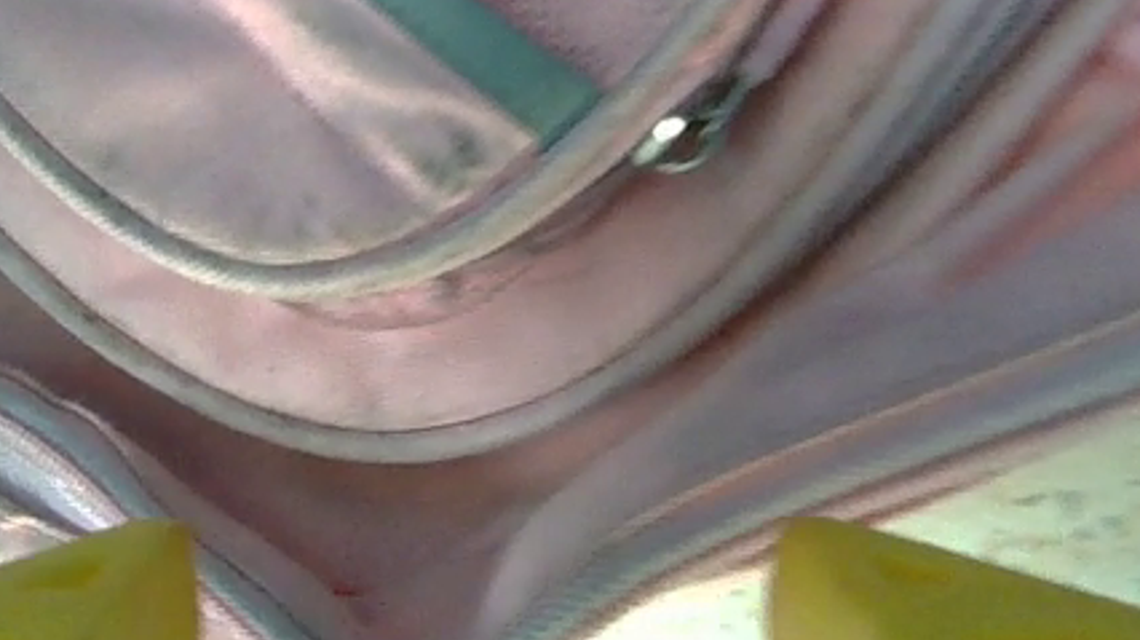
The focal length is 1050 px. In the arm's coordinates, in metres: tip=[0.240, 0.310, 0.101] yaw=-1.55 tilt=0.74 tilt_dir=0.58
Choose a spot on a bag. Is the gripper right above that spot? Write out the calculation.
Bag: pixel (477, 73)
Where the gripper would land: (602, 520)
Offset right in the image: about -0.014 m
Offset up in the image: about 0.054 m
Image right, in the arm's axes = (cos(yaw), sin(yaw)) = (cos(-1.55), sin(-1.55)) = (0.021, -1.000)
Image up, in the arm's axes = (-sin(yaw), cos(yaw)) = (1.000, 0.021)
Move = offset right * image right + offset up * image up = -0.014 * (0.021, -1.000) + 0.054 * (1.000, 0.021) = (0.054, 0.015) m
New position = tip + move = (0.240, 0.310) + (0.054, 0.015) = (0.294, 0.325) m
Length of the move = sqrt(0.054^2 + 0.015^2) = 0.056 m
Lined up (within 0.02 m)? 0.056 >= 0.02, so no
